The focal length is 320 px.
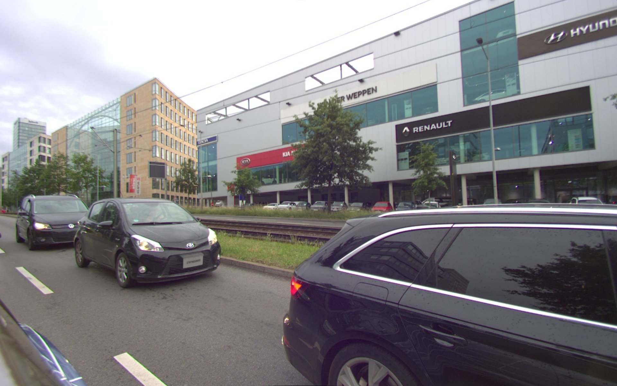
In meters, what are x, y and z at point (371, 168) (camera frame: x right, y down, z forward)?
(6.77, -2.34, 32.32)

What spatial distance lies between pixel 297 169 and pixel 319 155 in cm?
315

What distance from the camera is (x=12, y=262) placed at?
7.72 meters

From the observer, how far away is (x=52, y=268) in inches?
276

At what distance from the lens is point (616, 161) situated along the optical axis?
27.2 meters

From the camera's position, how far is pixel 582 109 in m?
26.4

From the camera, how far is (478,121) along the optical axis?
102 ft

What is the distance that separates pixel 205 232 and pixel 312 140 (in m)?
24.0

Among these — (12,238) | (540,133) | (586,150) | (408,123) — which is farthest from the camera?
(408,123)

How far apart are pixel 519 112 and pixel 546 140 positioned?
10.8 ft

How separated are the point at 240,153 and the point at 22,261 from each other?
4665 centimetres

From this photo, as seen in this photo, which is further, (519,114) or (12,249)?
(519,114)

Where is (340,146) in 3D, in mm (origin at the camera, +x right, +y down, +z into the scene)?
(3667, -4451, 32264)

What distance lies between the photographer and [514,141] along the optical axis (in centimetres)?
2940

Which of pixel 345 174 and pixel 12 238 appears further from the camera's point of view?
pixel 345 174

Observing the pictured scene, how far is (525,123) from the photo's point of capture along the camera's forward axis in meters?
28.8

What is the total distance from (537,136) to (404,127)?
12144mm

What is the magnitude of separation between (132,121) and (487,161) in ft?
249

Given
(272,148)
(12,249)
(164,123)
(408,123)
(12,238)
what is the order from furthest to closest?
1. (164,123)
2. (272,148)
3. (408,123)
4. (12,238)
5. (12,249)

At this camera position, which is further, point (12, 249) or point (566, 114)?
point (566, 114)

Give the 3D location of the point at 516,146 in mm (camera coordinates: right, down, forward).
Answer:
(19403, -4026, 29187)

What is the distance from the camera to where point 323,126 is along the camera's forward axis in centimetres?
2733

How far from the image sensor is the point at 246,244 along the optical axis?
30.0 ft
